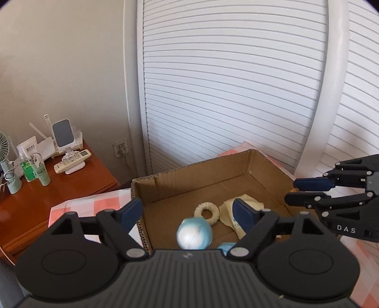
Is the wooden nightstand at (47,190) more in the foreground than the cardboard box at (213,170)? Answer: No
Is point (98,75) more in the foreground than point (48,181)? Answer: No
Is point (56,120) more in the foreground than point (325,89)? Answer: No
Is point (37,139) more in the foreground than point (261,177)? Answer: No
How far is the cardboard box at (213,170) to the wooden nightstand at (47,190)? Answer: 473 millimeters
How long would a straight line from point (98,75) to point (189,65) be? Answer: 414 millimeters
